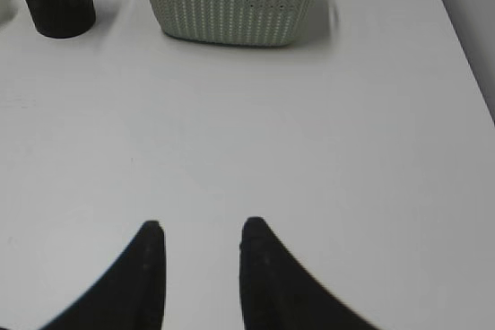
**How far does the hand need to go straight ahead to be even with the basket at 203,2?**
~16.2in

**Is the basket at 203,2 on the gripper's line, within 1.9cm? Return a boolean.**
false

